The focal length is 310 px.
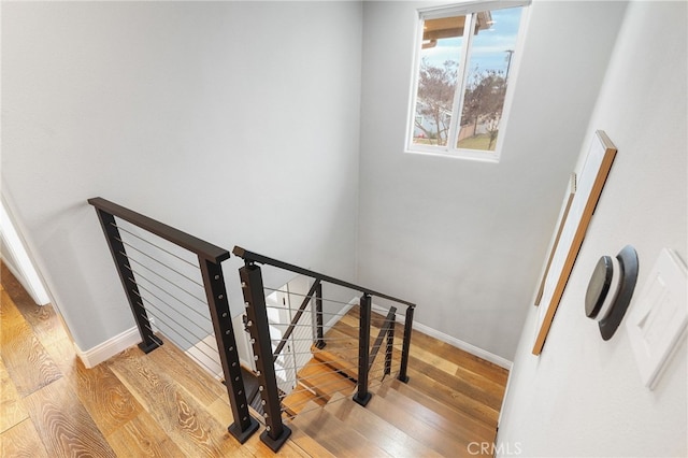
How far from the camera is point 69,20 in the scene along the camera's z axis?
137cm

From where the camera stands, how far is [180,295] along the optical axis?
2.21 metres

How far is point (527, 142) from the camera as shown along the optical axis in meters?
2.68

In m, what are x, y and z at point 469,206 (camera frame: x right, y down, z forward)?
(1.27, -0.22, 3.16)

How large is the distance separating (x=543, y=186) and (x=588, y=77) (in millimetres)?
856

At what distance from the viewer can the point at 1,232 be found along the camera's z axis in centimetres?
218

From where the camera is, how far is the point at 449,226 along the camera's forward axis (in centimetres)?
335

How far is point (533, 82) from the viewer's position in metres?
2.53

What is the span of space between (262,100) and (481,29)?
2000 mm

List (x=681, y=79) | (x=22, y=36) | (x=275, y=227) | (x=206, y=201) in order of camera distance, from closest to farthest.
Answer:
(x=681, y=79) < (x=22, y=36) < (x=206, y=201) < (x=275, y=227)

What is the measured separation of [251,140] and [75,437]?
6.40ft

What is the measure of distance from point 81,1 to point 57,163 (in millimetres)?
730

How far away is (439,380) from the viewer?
3439 mm

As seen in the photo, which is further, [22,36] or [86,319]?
[86,319]

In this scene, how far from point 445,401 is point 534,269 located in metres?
1.59

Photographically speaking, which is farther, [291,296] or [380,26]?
[291,296]

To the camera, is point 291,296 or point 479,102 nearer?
point 479,102

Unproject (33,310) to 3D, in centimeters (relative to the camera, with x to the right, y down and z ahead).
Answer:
(-219, 57, 220)

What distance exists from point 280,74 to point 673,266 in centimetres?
256

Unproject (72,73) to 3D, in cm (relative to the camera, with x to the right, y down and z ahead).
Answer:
(-124, -71, 142)

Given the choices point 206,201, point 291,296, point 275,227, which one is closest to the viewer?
point 206,201

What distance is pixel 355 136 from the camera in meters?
3.52

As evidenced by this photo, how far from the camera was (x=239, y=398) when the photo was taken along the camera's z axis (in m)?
1.35
